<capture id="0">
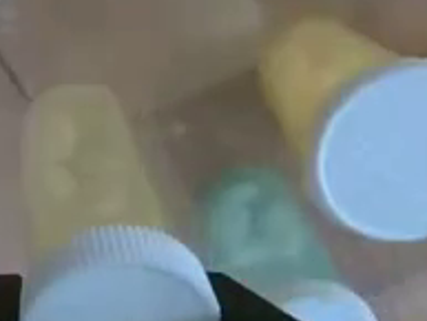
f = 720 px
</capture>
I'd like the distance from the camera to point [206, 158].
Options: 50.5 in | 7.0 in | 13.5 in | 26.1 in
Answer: 7.0 in
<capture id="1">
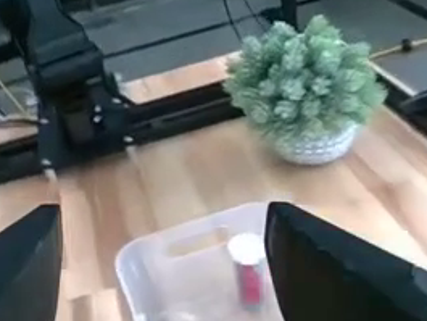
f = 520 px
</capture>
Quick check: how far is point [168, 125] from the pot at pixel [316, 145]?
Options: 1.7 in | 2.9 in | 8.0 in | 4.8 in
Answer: 8.0 in
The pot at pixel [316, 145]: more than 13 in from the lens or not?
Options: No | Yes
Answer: Yes
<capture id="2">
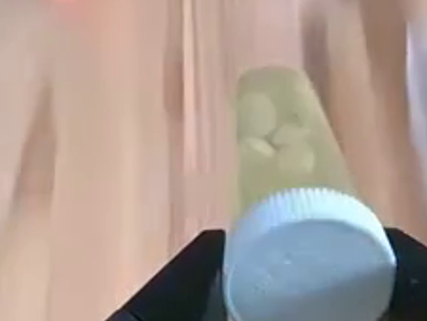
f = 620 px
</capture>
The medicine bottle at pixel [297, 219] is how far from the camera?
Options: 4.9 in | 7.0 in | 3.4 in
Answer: 3.4 in
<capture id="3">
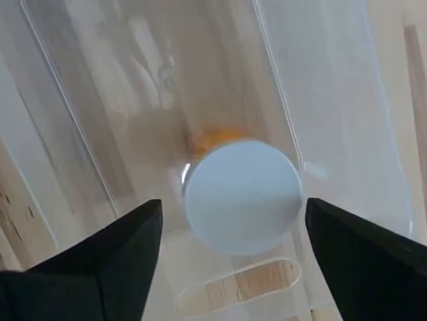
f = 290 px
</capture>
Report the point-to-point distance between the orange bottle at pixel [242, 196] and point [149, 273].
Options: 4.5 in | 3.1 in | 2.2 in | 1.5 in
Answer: 1.5 in
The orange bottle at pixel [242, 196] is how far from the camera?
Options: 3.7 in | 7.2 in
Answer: 3.7 in
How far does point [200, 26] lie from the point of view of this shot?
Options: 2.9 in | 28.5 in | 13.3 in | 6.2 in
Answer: 6.2 in
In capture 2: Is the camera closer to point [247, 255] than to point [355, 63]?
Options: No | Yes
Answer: Yes
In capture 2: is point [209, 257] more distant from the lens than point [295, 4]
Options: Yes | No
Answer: No
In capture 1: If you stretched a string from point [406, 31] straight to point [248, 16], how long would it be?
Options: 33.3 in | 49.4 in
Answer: 33.3 in
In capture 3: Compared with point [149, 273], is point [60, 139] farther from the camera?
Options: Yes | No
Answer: Yes
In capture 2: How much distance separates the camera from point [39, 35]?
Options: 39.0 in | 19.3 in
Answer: 19.3 in
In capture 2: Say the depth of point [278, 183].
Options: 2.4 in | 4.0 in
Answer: 4.0 in
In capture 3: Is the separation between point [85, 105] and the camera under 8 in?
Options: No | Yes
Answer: Yes
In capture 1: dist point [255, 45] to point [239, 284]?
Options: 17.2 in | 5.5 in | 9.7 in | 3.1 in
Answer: 9.7 in
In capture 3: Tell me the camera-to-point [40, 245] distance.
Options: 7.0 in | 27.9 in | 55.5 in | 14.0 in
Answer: 7.0 in
